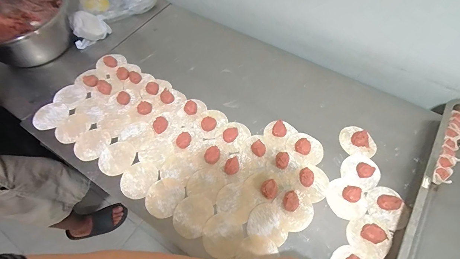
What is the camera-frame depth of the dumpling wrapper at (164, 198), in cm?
53.8
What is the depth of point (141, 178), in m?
0.558
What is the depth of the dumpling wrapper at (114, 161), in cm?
58.9
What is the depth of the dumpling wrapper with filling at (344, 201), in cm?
52.5
